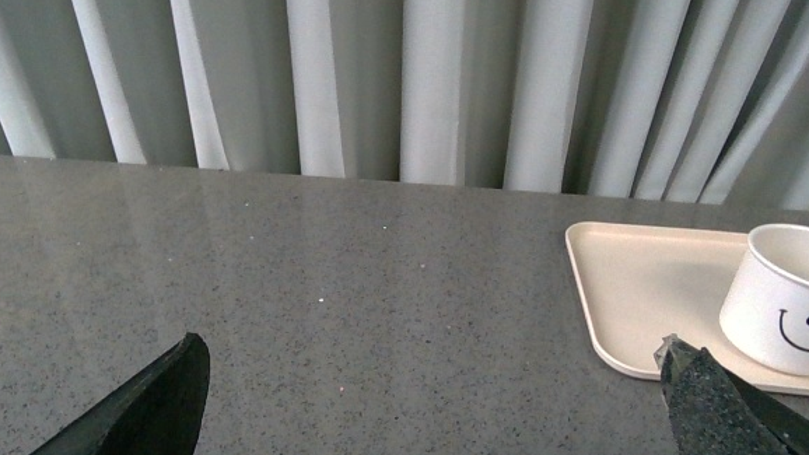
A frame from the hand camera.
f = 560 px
Relative to the gripper, how far over to the left or right is the white mug? Roughly is fine.

28 centimeters right

Ignoring left-right and up-down, how far ahead of the fingers along the gripper's pointing direction is the white mug? Roughly is fine.

24 centimeters

